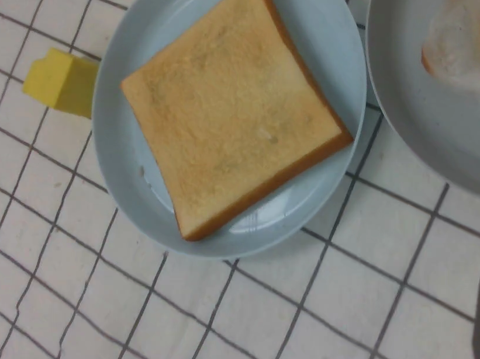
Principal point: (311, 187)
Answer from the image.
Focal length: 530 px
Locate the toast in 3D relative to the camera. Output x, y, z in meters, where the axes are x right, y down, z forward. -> (-0.040, -0.036, 0.309)
